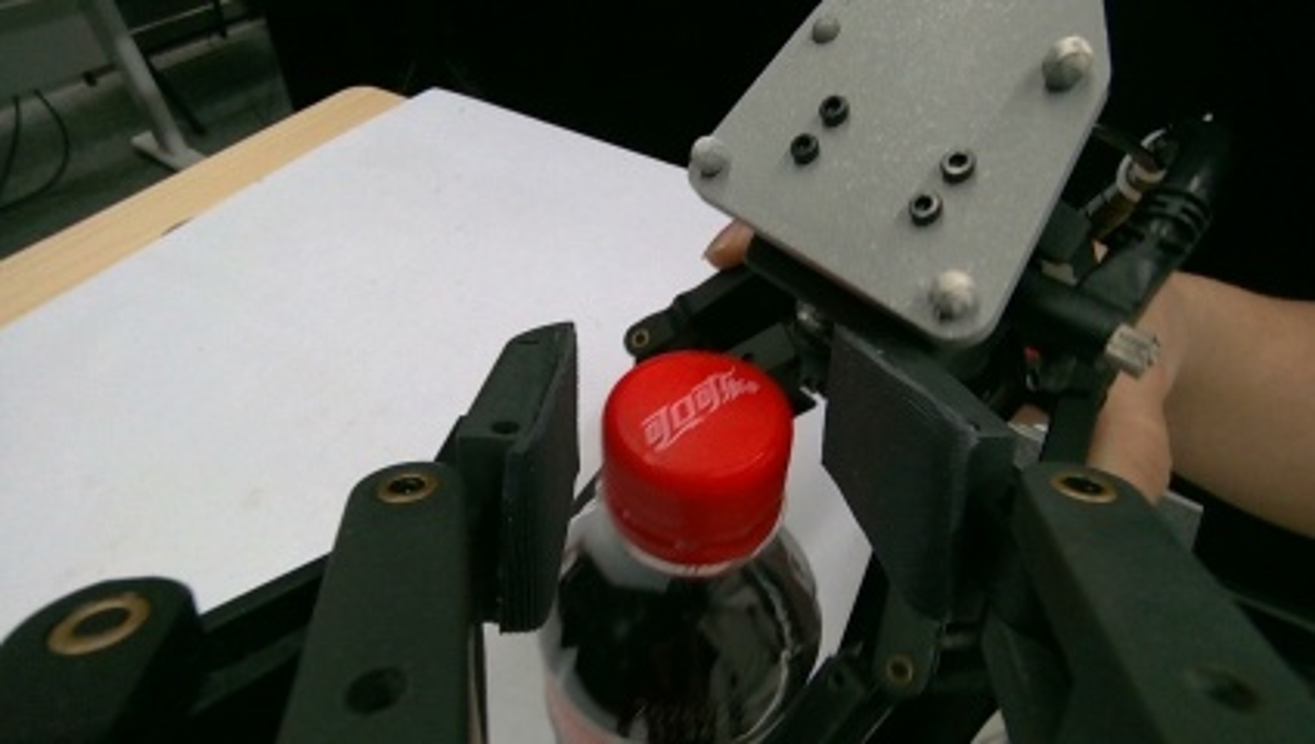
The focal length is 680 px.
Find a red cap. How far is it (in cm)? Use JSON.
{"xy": [696, 413], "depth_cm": 10.8}
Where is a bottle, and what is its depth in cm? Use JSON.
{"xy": [683, 627], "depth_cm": 12.6}
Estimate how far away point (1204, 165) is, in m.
0.15
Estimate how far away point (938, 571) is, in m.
0.08
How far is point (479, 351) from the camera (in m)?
0.40
